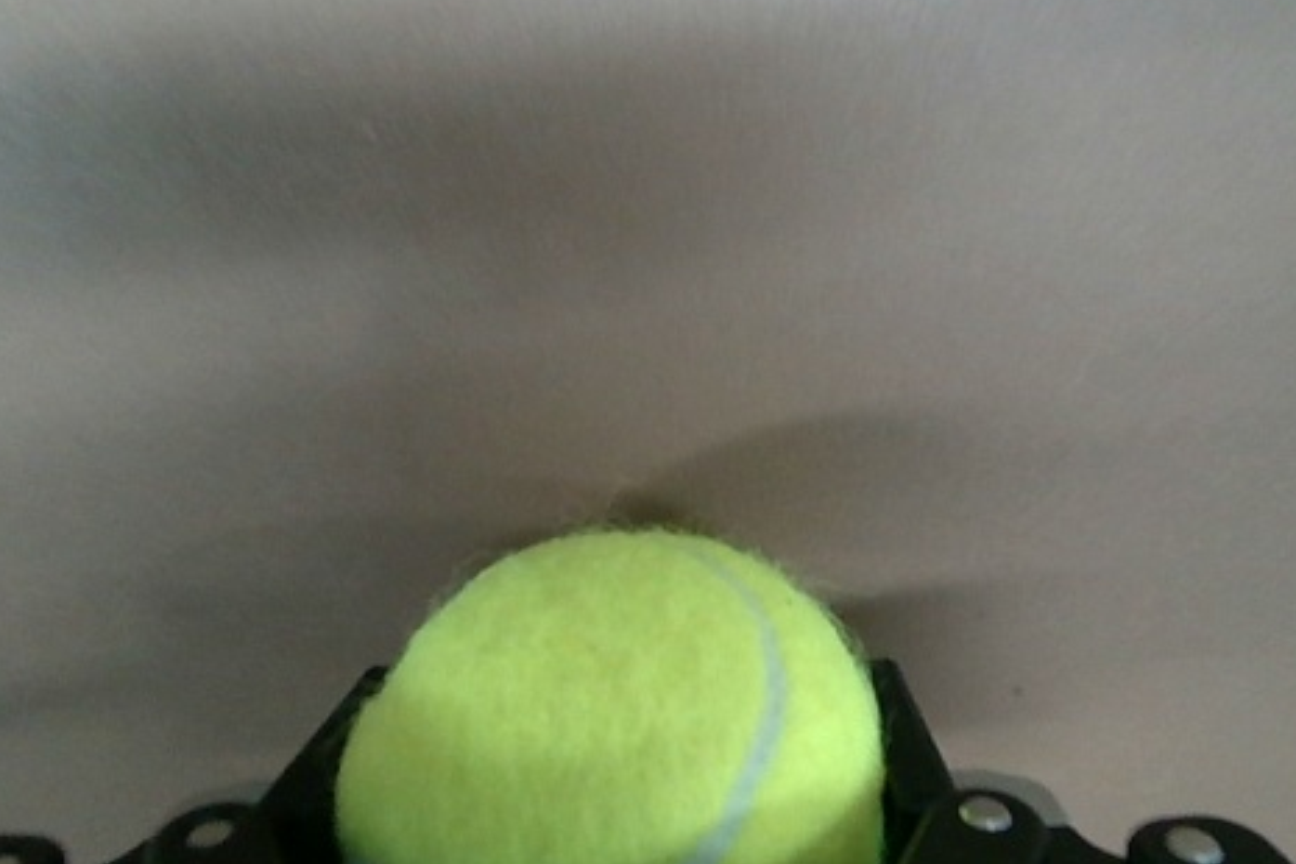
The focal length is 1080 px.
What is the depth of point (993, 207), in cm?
14.4
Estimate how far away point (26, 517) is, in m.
0.150
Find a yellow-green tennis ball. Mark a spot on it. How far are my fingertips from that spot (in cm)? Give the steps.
Where the fingertips would meet: at (632, 709), depth ≈ 16.4 cm
Yellow-green tennis ball: at (614, 770), depth ≈ 11.3 cm
Ahead = object depth − fingertip depth = 11.3 − 16.4 = -5.1 cm
Right of the fingertips ≈ 0.1 cm
Down from the fingertips ≈ -1.2 cm
Distance = √(ahead² + right² + down²) = √((-5.1)² + 0.1² + (-1.2)²) = 5.2 cm
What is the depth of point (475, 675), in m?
0.123
